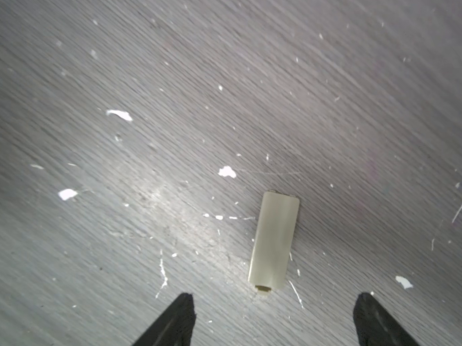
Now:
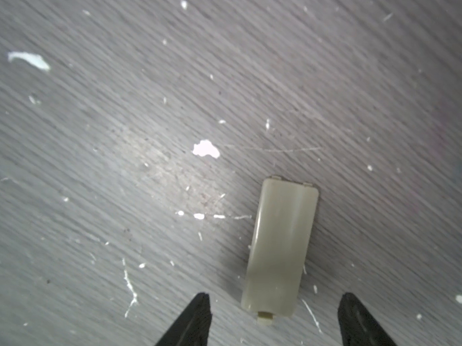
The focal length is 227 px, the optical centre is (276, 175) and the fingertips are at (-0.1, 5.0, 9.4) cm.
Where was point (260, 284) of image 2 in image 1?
[259, 267]
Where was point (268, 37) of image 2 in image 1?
[269, 107]
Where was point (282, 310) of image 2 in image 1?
[274, 287]
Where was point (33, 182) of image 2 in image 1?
[105, 192]
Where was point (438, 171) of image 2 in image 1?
[374, 188]
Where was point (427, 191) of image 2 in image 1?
[368, 201]
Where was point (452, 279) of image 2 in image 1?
[391, 263]
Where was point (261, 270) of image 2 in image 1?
[260, 256]
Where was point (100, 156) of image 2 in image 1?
[156, 176]
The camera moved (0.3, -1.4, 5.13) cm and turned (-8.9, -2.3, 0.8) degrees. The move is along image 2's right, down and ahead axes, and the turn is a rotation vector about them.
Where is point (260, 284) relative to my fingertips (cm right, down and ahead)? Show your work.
In image 1: (259, 267)
Lens distortion: small
Without the rotation = (259, 267) rotated by (8.9, 2.3, -0.8) degrees = (270, 228)
Parallax in y = 228 - 284 = -56 px
Pixels from centre = 228 - 175 = 53 px
Depth = (focal length · move down - pixels from centre · move ahead) / parallax = (227 · (-1.4) - 53 · 5.13) / (-56) = (-317.8 - 271.89) / (-56) = -589.69 / (-56) = 10.5 cm
Right of the camera ≈ -0.7 cm
Down from the camera ≈ 4.7 cm
Offset = (right, down, depth) - fingertips = (-0.7, 4.7, 10.5) - (-0.1, 5.0, 9.4) = (-0.6, -0.3, 1.1) cm
Would closing now pinch that exact spot? maybe
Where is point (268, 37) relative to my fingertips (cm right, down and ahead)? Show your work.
In image 1: (269, 107)
Lens distortion: small
Without the rotation = (269, 107) rotated by (8.9, 2.3, -0.8) degrees = (277, 66)
Parallax in y = 66 - 37 = 29 px
Pixels from centre = 66 - 175 = -109 px
Depth = (focal length · move down - pixels from centre · move ahead) / parallax = (227 · (-1.4) - (-109) · 5.13) / 29 = (-317.8 - (-559.17)) / 29 = 241.37 / 29 = 8.3 cm
Right of the camera ≈ -0.3 cm
Down from the camera ≈ -4.7 cm
Offset = (right, down, depth) - fingertips = (-0.3, -4.7, 8.3) - (-0.1, 5.0, 9.4) = (-0.2, -9.7, -1.1) cm
Would closing now pinch that exact spot? no
